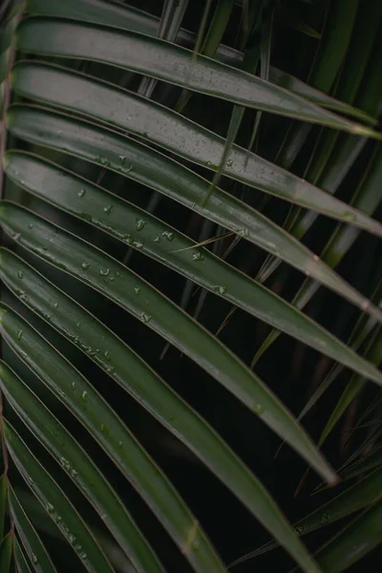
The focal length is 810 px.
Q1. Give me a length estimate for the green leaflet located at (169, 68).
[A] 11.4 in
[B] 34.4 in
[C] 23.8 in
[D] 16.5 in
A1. [A] 11.4 in

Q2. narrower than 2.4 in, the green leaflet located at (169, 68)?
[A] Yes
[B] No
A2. [A] Yes

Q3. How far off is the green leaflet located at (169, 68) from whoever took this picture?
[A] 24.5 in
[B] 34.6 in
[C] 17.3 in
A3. [A] 24.5 in

